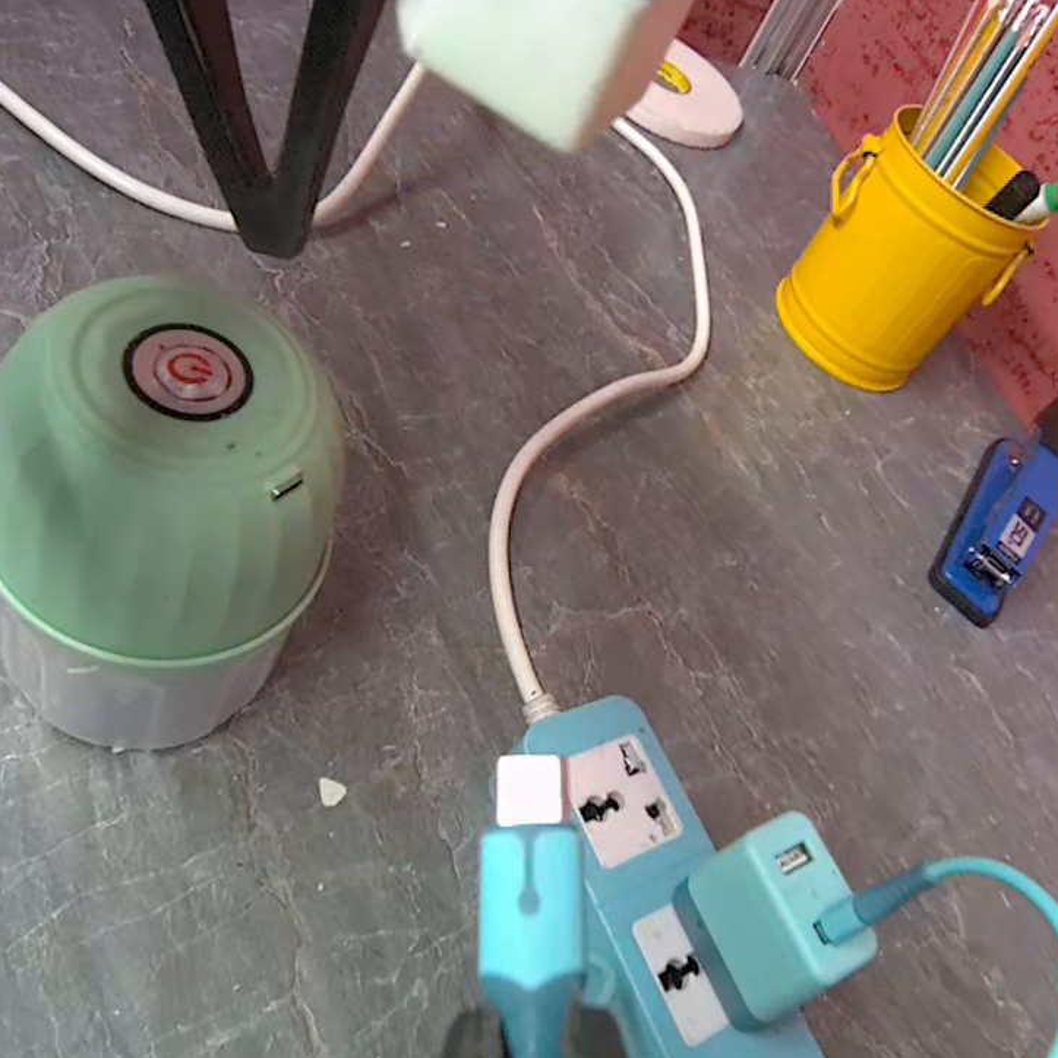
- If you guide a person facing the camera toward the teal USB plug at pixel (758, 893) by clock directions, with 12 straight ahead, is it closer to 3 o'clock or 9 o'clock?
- 9 o'clock
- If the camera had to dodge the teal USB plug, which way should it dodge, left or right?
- left
